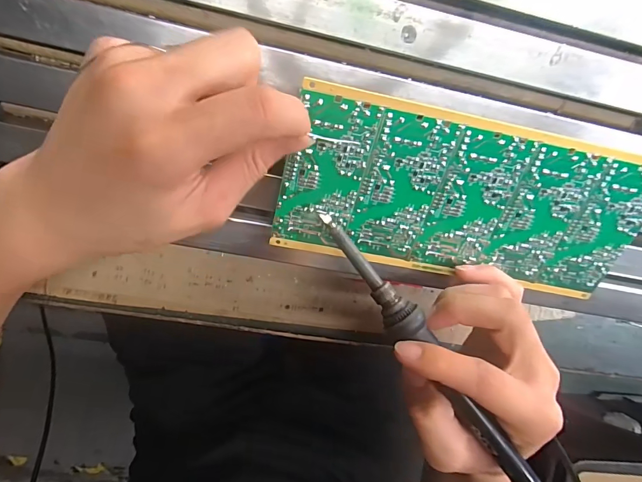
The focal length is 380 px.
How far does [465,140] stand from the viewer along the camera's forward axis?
206mm

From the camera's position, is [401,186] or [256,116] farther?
[401,186]

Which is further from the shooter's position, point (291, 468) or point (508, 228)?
point (291, 468)

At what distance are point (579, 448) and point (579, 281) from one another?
0.51m

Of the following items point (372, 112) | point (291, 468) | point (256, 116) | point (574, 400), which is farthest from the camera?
point (574, 400)

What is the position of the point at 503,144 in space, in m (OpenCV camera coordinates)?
(0.097, -0.052, 0.209)

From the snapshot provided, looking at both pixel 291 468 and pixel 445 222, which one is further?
pixel 291 468

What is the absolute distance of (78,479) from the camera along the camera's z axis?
0.98 meters

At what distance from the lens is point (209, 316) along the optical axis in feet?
0.93

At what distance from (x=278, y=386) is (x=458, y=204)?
1.212 feet

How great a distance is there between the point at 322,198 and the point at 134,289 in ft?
0.53

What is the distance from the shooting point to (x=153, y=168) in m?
0.13

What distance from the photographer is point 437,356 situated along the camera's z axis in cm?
19.4

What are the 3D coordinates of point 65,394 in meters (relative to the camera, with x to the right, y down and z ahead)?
(-0.709, 0.425, 0.993)

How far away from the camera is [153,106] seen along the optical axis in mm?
124

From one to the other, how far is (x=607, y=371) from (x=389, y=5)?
0.35 metres

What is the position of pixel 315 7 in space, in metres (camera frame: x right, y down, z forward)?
(-0.003, -0.119, 0.193)

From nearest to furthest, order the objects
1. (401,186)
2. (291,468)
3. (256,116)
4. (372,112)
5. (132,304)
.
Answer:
(256,116)
(372,112)
(401,186)
(132,304)
(291,468)

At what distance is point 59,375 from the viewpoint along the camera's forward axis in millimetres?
982

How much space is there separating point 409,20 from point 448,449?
22.7 centimetres

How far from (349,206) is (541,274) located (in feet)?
0.45

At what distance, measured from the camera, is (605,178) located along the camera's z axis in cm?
22.3

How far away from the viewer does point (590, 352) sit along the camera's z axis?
345 millimetres
